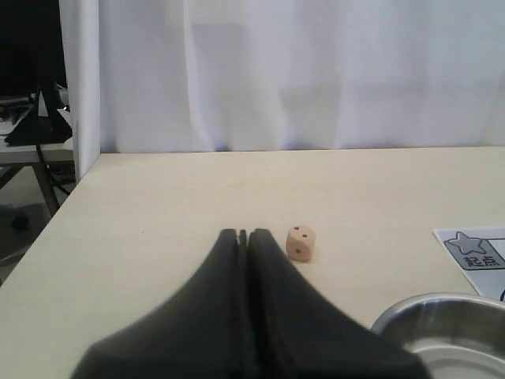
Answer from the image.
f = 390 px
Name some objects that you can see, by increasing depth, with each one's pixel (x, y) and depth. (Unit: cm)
- silver metal bowl: [455, 335]; 33.4 cm
- small wooden block: [301, 239]; 42.3 cm
- white paper sheet: [479, 253]; 44.4 cm
- white curtain: [155, 75]; 62.6 cm
- black monitor: [31, 56]; 73.2 cm

